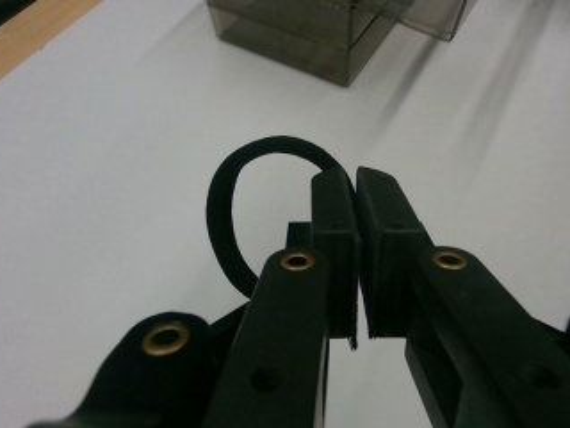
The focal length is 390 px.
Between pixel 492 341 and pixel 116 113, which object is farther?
pixel 116 113

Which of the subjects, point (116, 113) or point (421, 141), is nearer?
point (421, 141)

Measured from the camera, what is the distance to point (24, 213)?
0.289 m

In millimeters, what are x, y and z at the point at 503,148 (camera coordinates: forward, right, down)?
(266, 159, -47)

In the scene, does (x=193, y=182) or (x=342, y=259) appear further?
(x=193, y=182)

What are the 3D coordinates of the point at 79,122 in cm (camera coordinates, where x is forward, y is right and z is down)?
(32.6, -16.4, -7.4)

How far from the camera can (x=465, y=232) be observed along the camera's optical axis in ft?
0.786

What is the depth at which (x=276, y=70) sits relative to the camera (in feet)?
1.085

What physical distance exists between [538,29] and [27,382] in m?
0.460

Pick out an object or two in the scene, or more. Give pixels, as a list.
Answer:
- black band (243, 191)

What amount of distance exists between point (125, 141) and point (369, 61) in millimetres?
208

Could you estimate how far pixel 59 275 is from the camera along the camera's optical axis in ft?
0.857

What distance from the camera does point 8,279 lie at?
265 mm

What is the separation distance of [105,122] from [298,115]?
154mm

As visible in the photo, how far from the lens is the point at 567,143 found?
0.859ft

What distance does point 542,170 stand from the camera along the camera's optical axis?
25.4cm

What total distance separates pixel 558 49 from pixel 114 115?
375 mm

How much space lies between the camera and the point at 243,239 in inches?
10.12
